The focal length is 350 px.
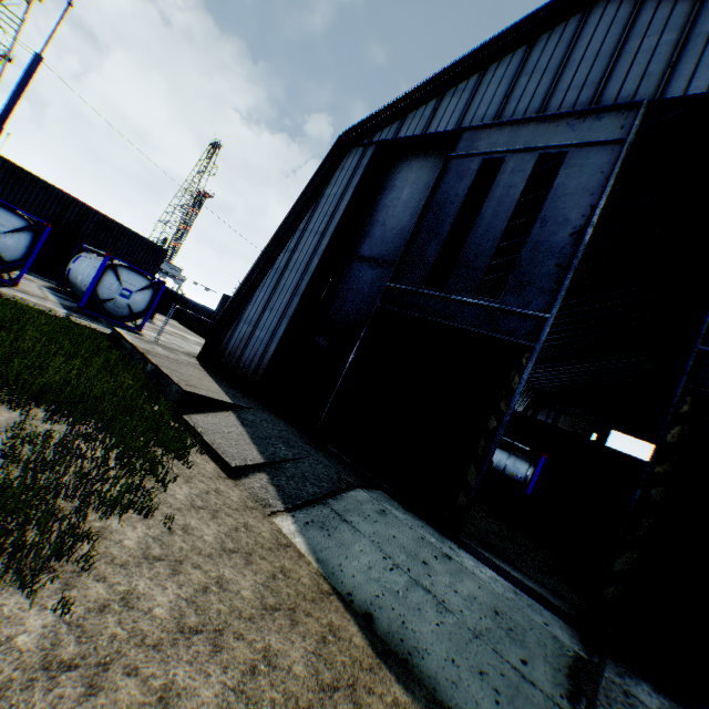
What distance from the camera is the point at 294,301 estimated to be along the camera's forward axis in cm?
1321

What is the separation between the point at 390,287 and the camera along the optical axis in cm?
1052

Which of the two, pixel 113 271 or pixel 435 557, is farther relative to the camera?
pixel 113 271

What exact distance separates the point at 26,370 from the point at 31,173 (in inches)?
1101

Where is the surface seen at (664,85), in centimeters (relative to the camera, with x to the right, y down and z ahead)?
(701, -608, 802)

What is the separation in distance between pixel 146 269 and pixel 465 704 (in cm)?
3529

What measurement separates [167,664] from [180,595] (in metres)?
0.77

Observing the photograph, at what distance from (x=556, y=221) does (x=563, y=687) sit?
8461mm

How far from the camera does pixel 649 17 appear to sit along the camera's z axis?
880 cm

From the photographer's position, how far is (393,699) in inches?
140

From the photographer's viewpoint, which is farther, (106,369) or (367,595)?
(106,369)

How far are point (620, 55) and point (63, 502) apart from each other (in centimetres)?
1444

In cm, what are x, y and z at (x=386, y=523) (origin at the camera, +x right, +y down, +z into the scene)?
(60, 319, 668)

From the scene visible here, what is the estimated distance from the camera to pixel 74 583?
3.18 meters

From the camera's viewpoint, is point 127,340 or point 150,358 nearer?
point 150,358

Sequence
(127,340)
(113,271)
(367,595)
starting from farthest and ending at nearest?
(113,271) > (127,340) > (367,595)

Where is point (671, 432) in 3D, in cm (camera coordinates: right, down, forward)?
(529, 130, 591)

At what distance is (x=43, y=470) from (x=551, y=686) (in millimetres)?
6761

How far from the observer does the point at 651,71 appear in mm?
8305

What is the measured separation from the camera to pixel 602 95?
8.82 m

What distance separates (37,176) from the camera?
24.7 metres

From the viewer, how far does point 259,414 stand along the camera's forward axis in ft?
33.7

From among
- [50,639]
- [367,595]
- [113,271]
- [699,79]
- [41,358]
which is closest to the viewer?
[50,639]
